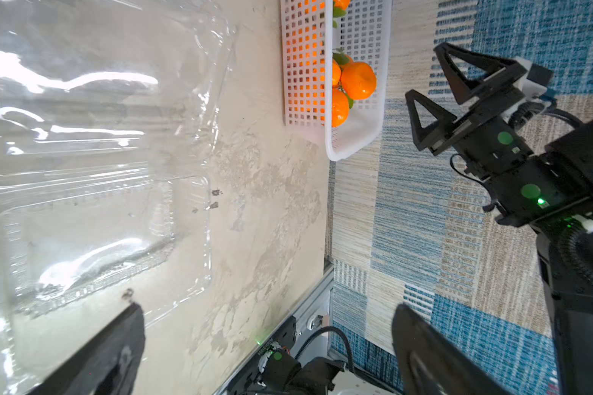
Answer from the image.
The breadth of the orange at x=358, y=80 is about six centimetres.
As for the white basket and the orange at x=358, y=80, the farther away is the white basket.
